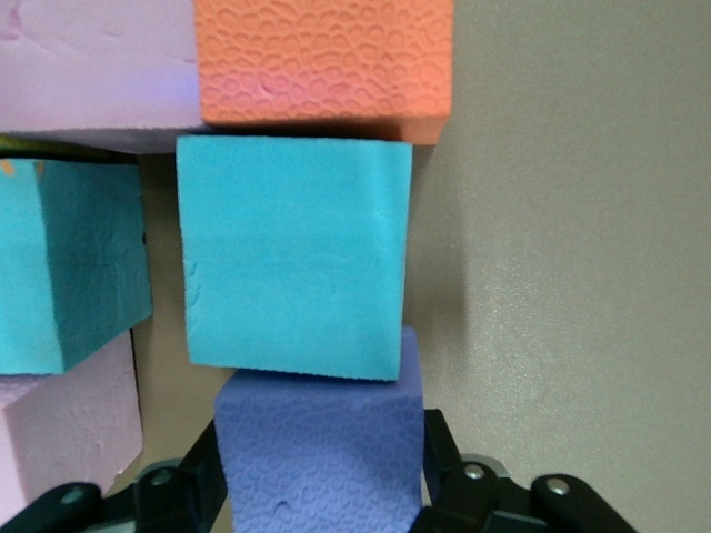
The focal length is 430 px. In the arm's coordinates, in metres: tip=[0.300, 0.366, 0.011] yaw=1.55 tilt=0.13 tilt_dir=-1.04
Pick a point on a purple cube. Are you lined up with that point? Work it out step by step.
Purple cube: pixel (321, 445)
Spot straight below the gripper: (329, 424)
Error right in the picture ~ 0.005 m
Error up in the picture ~ 0.016 m (as if seen from straight overhead; perspective puts the point's pixel below the landing spot)
Picture right, in the arm's axes = (cos(yaw), sin(yaw)) = (cos(1.55), sin(1.55)) = (0.021, 1.000)
Picture up, in the arm's axes = (-sin(yaw), cos(yaw)) = (-1.000, 0.021)
Move = error right * picture right + error up * picture up = 0.005 * (0.021, 1.000) + 0.016 * (-1.000, 0.021) = (-0.016, 0.005) m
Goal = tip + move = (0.300, 0.366) + (-0.016, 0.005) = (0.284, 0.371) m
Distance to move = sqrt((-0.016)**2 + 0.005**2) = 0.017 m
Lined up (within 0.02 m)? 0.017 < 0.02, so yes
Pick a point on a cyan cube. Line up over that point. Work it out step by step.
Cyan cube: pixel (296, 260)
Spot straight below the gripper: (329, 424)
Error right in the picture ~ 0.002 m
Error up in the picture ~ 0.071 m
Picture right, in the arm's axes = (cos(yaw), sin(yaw)) = (cos(1.55), sin(1.55)) = (0.021, 1.000)
Picture up, in the arm's axes = (-sin(yaw), cos(yaw)) = (-1.000, 0.021)
Move = error right * picture right + error up * picture up = 0.002 * (0.021, 1.000) + 0.071 * (-1.000, 0.021) = (-0.071, 0.003) m
Goal = tip + move = (0.300, 0.366) + (-0.071, 0.003) = (0.229, 0.369) m
Distance to move = sqrt((-0.071)**2 + 0.003**2) = 0.071 m
Lined up before moving (within 0.02 m)? 0.071 >= 0.02, so no
